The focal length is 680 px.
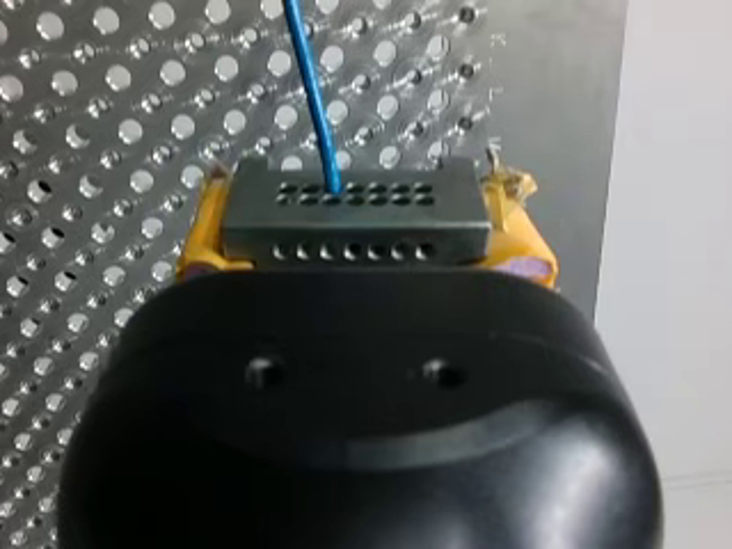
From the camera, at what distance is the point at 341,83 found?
26.7cm

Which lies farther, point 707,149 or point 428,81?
point 707,149

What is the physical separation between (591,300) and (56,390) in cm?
25.3

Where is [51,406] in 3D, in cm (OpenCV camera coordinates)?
(-14.8, 6.2, 31.5)

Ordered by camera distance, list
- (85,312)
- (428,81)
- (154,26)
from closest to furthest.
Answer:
1. (154,26)
2. (428,81)
3. (85,312)

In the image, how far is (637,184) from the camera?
3.495 ft

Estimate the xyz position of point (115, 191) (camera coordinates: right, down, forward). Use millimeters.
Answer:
(-101, -34, 273)

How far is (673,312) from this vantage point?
1182 mm

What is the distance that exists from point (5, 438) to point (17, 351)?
0.05 meters

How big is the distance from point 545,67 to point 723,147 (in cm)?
91.3

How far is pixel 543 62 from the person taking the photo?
0.27 m

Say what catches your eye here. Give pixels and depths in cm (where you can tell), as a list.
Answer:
- blue cable (312, 92)
- dark connector (351, 204): 12.6 cm

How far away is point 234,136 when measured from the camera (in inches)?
10.64

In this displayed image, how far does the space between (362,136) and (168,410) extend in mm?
218

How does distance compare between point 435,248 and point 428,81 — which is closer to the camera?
point 435,248

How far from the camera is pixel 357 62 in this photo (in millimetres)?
264

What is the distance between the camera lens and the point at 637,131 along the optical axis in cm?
102.7

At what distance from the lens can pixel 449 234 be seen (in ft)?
0.40
